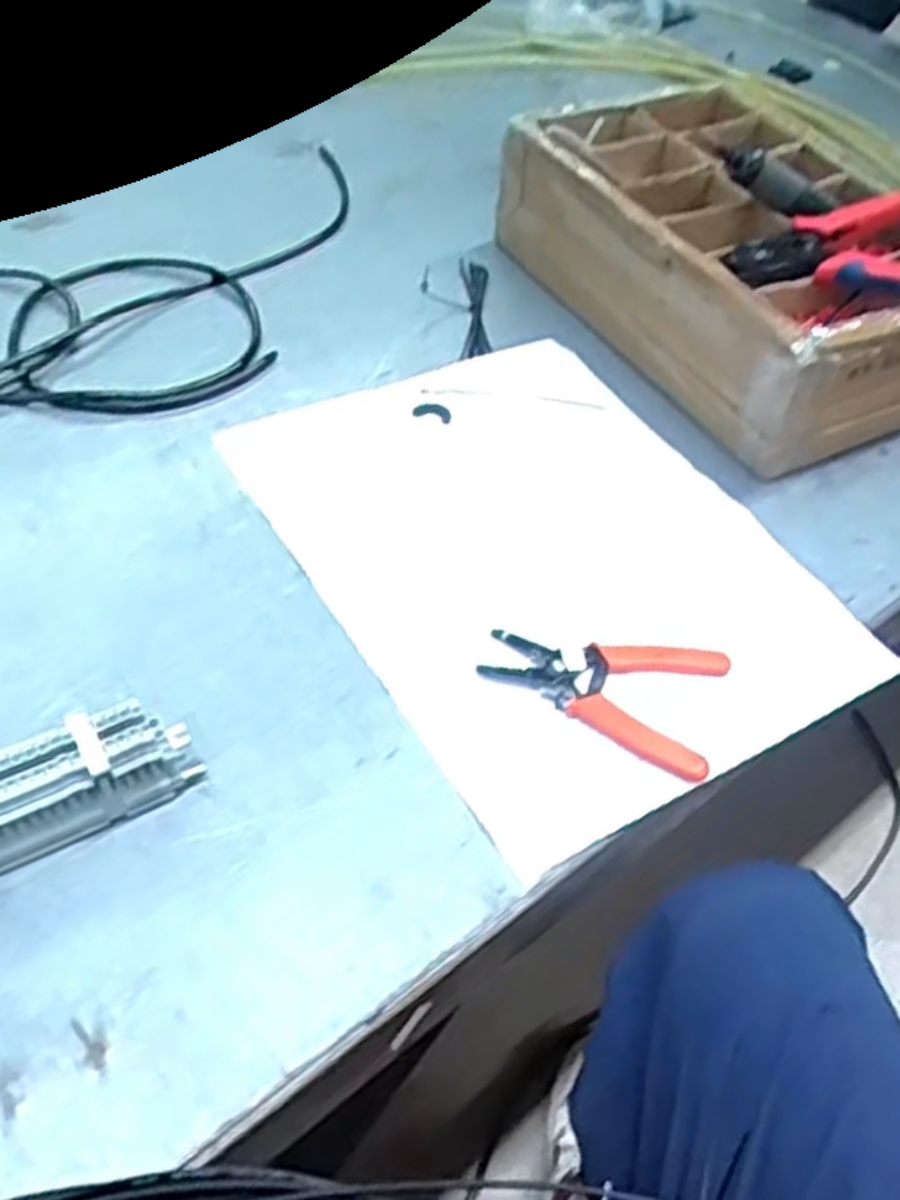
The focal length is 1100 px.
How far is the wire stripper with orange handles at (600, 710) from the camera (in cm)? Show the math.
Opposite edges: (493, 629), (724, 676)
True span: about 14.4 cm
Span in the image = sqrt((724 - 493)^2 + (676 - 629)^2) = 236 px
Distance from the camera = focal length * true span / span in the image = 1100 * 14.4 / 236 = 67.1 cm
